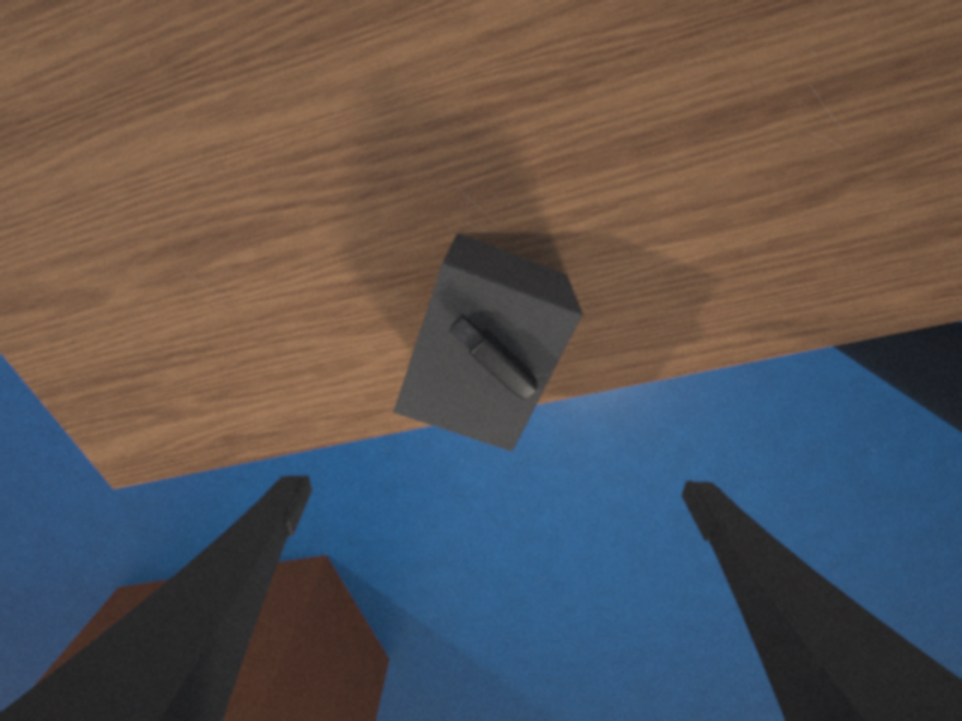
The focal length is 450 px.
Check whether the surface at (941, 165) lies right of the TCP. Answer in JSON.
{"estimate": true}

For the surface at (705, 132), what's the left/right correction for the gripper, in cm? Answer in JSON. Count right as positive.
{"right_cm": 9.8}

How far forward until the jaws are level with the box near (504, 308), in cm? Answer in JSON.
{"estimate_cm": 7.8}

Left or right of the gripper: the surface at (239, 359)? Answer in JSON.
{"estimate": "left"}

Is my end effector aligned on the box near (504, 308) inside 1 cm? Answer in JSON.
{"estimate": false}

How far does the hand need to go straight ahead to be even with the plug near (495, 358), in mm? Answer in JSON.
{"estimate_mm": 64}

